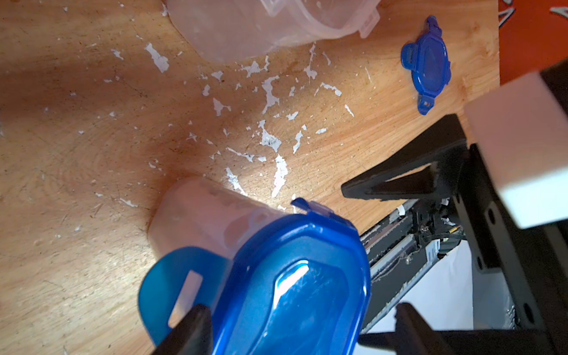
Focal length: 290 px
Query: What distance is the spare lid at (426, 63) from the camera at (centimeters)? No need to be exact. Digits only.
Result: 38
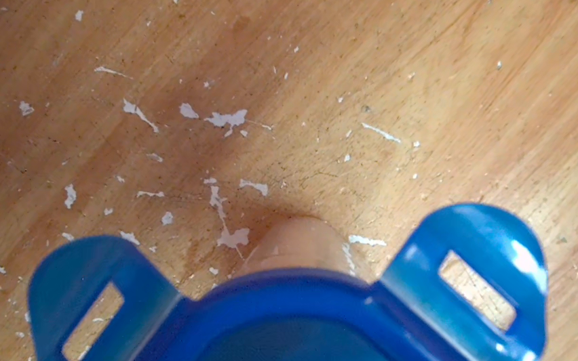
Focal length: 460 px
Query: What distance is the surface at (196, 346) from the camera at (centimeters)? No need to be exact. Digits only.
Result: 8
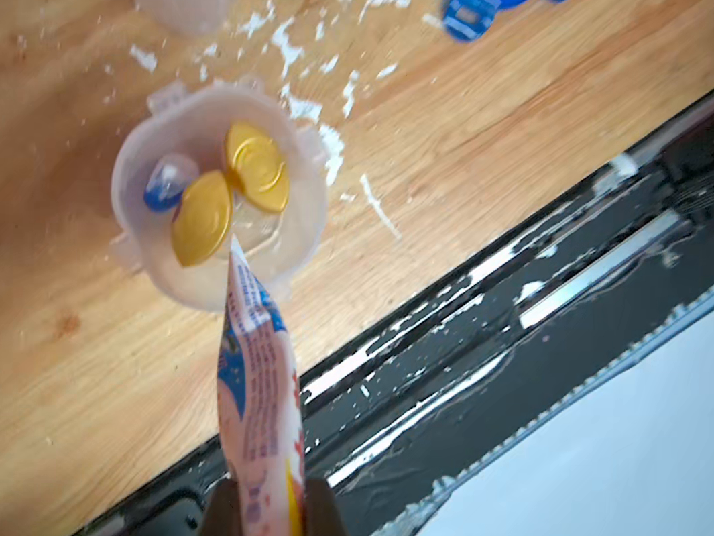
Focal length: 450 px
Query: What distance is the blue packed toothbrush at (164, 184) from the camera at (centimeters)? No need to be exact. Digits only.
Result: 18
